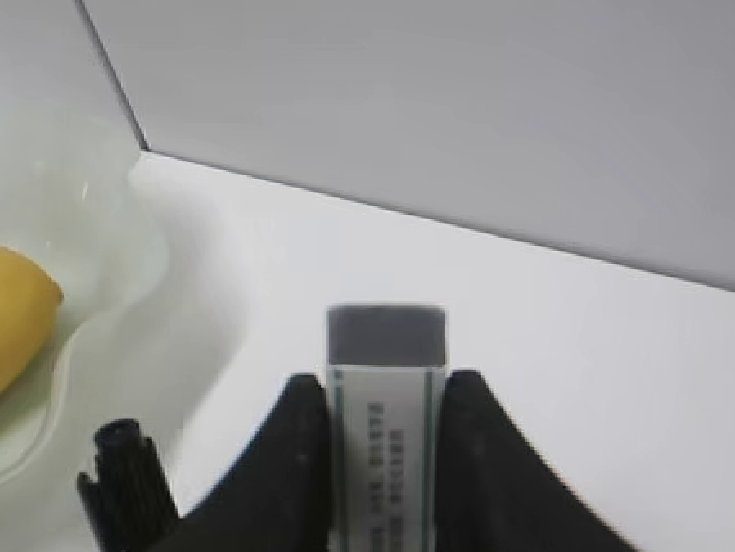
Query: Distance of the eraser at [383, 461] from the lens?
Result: 10.9 centimetres
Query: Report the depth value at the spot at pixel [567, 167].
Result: 27.8 centimetres
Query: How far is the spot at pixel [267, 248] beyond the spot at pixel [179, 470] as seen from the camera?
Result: 6.6 centimetres
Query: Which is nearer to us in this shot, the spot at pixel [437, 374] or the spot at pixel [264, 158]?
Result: The spot at pixel [437, 374]
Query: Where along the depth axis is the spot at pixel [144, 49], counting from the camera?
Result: 33.7 centimetres
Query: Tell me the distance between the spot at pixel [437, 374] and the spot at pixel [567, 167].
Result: 19.2 centimetres
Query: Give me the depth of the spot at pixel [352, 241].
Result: 33.0 centimetres
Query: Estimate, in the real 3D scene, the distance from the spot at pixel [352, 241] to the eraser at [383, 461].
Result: 22.5 centimetres
